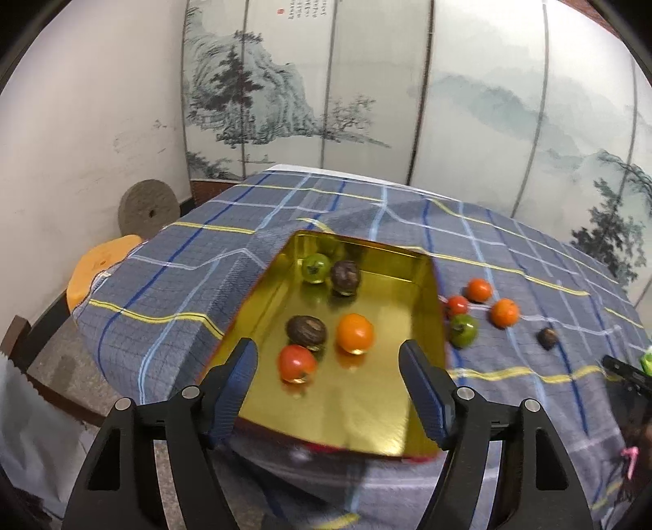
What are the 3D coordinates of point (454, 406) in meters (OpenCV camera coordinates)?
(0.041, 0.042, 0.066)

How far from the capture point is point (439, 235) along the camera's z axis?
0.441 m

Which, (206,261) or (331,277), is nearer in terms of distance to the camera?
(331,277)

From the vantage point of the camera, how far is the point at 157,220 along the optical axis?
1.297 metres

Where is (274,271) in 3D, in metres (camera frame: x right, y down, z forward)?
(-0.056, -0.005, 0.266)

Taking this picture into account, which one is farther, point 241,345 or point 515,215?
point 515,215

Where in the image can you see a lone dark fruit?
(548,337)

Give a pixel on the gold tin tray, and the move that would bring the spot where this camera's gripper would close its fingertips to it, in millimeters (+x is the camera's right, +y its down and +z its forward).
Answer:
(367, 412), offset (35, 81, 58)

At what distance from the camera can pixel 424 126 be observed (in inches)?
30.81

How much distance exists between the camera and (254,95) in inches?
41.44

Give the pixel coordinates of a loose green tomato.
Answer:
(463, 330)

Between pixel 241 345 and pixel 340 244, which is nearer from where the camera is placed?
pixel 241 345

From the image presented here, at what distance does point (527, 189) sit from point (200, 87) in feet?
5.970

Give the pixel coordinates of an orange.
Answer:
(355, 333)

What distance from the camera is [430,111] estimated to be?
2.410ft

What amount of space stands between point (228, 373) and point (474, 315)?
11.77 inches

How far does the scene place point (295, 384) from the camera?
0.205 meters

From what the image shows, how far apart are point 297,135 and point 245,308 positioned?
3.972ft

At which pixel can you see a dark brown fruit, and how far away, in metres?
(307, 332), 0.216 metres

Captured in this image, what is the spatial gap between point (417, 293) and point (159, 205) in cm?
160.5

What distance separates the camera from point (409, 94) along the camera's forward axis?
744 mm

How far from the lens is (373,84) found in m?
0.816

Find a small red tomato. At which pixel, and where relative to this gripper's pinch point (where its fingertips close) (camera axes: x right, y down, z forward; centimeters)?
[457,306], offset (15.1, 0.1, 13.1)
